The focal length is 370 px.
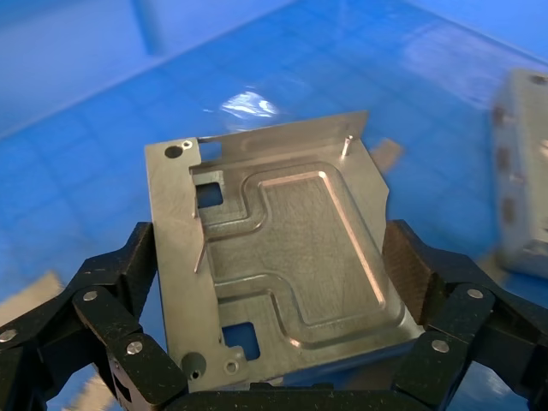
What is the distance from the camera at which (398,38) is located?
1.110 ft

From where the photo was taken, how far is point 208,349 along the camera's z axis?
13.6cm

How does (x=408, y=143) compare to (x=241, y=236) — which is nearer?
(x=241, y=236)

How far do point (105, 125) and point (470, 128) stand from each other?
268 millimetres

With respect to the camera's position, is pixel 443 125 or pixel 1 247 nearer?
pixel 1 247

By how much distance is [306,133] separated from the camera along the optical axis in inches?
8.46

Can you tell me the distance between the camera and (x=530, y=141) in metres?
0.23

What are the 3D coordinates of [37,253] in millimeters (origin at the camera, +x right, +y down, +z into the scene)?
(-144, 29, 213)

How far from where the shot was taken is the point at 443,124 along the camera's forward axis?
27.8cm

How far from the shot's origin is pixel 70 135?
0.888 feet

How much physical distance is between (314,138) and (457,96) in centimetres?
14.6

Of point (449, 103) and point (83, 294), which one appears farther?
point (449, 103)

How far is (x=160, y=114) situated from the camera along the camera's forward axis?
0.931 ft

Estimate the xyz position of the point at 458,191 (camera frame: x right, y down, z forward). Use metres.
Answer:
(0.116, -0.009, 0.244)

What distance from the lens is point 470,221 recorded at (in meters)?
0.23

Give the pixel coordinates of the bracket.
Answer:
(282,248)

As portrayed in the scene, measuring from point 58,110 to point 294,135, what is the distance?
0.20 metres

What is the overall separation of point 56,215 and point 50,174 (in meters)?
0.04
